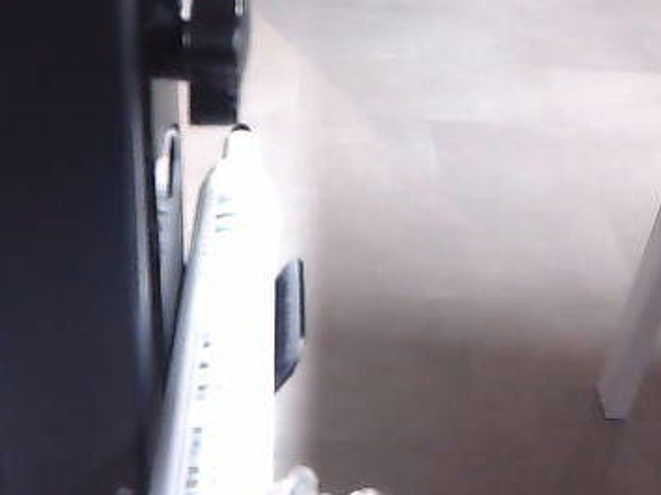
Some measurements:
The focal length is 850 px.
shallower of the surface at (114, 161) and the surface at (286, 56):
the surface at (114, 161)
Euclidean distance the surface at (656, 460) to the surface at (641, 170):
0.79 m
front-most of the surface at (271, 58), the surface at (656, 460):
the surface at (656, 460)
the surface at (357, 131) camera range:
1.92 m
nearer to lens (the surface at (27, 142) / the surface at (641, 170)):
the surface at (27, 142)
